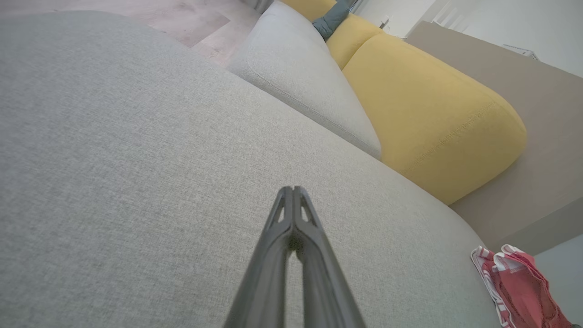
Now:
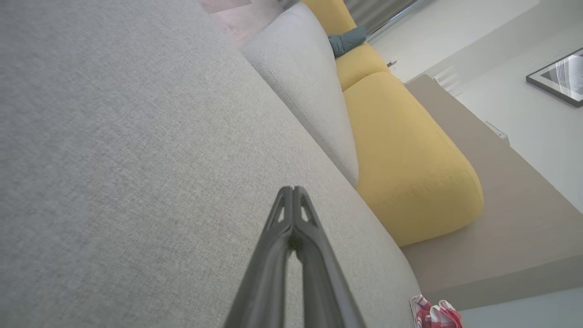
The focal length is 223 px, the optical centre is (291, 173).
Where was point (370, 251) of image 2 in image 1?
[406, 215]
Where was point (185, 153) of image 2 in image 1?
[178, 167]
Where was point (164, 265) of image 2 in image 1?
[179, 270]
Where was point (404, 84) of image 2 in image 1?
[403, 39]
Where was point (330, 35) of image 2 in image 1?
[314, 21]
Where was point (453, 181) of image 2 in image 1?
[483, 117]
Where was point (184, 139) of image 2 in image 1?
[174, 156]
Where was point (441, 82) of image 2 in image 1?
[441, 22]
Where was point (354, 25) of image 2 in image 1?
[334, 2]
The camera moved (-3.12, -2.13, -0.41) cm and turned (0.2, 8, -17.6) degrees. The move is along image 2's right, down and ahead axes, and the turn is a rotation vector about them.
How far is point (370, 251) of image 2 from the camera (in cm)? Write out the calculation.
In image 1: (406, 215)
Lens distortion: small
Corrected for the turn = (406, 215) rotated by (-0.2, -8, 17.6) degrees = (353, 240)
Disparity in x = 353 − 370 = -17 px
Pixels from centre = 353 − 291 = 62 px
Depth = (focal length × move right − pixels from centre × move ahead) / disparity = (223 × (-3.12) − 62 × (-0.41)) / (-17) = (-695.76 − (-25.42)) / (-17) = -670.34 / (-17) = 39.4 cm
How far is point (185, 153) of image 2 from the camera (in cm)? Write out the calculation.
In image 1: (178, 167)
Lens distortion: small
Corrected for the turn = (178, 167) rotated by (-0.2, -8, 17.6) degrees = (144, 126)
Disparity in x = 144 − 185 = -41 px
Pixels from centre = 144 − 291 = -147 px
Depth = (focal length × move right − pixels from centre × move ahead) / disparity = (223 × (-3.12) − (-147) × (-0.41)) / (-41) = (-695.76 − 60.27) / (-41) = -756.03 / (-41) = 18.4 cm
